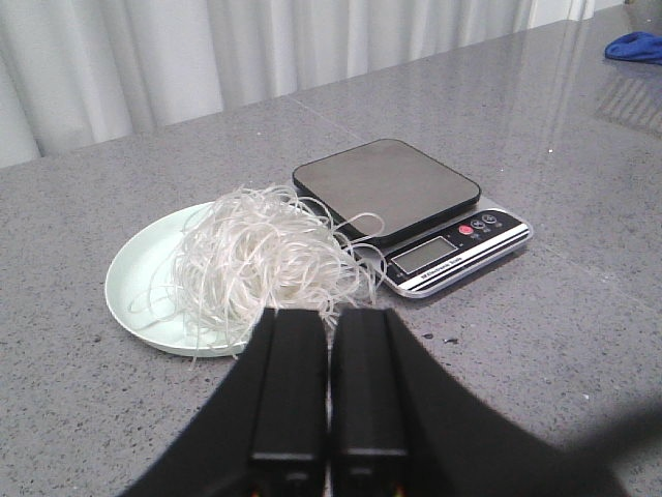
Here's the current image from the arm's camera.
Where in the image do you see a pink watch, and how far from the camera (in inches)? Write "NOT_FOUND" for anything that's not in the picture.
NOT_FOUND
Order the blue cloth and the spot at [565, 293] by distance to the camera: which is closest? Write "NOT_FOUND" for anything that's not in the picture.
spot at [565, 293]
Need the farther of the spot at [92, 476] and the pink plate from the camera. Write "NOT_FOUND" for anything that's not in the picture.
NOT_FOUND
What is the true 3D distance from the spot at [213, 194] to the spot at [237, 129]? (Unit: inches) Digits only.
6.4
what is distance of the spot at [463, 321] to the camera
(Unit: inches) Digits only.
14.9
